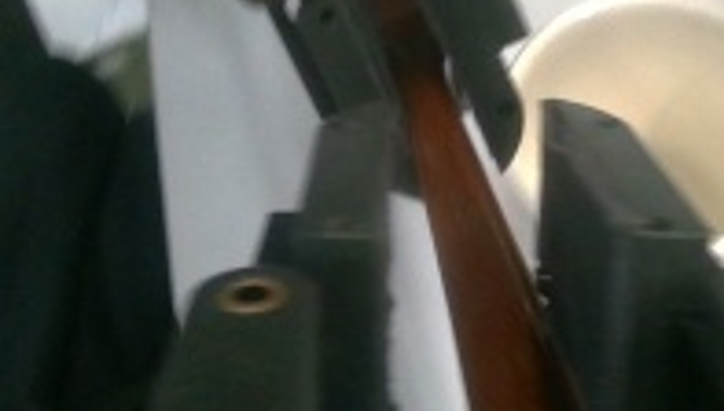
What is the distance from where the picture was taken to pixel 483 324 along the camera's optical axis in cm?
9.0

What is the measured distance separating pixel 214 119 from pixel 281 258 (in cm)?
20.0

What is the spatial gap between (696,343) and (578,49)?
116mm

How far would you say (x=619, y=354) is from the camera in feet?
0.247

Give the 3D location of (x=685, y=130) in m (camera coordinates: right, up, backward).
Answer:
(0.082, 0.019, -0.199)

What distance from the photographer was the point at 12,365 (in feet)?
1.086

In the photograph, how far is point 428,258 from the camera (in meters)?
0.230

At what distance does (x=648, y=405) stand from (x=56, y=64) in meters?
0.397

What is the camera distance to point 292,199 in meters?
0.248

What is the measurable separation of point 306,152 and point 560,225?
17.1 cm

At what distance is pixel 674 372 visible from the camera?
0.076 metres

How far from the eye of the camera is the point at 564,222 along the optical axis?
87 mm

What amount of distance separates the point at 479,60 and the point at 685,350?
0.219ft

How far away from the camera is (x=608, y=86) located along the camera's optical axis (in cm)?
18.7

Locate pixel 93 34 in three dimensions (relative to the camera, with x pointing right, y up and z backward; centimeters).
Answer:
(-35.1, 22.5, -104.5)

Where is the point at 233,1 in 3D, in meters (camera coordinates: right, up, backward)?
(-0.047, 0.075, -0.289)

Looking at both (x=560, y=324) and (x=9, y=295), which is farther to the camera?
(x=9, y=295)

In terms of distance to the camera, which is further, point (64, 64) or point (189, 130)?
point (64, 64)

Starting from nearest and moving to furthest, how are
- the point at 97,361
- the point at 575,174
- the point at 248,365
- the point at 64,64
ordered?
the point at 248,365, the point at 575,174, the point at 97,361, the point at 64,64

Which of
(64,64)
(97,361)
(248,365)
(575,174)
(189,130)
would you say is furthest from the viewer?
(64,64)

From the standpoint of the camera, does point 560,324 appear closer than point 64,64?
Yes

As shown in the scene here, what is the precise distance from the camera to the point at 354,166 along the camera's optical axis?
8.6 centimetres

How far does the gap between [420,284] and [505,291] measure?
0.446 feet
